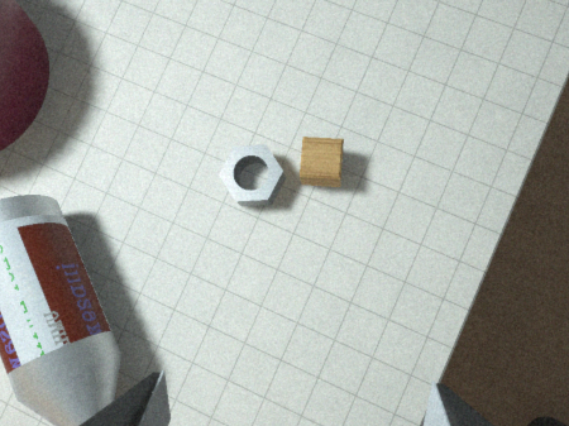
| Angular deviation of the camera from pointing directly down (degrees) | 11 |
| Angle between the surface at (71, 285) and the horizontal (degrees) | 68 |
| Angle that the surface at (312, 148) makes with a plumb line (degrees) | 90 |
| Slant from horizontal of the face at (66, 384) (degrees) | 37 |
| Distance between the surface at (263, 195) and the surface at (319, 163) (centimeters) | 4 |
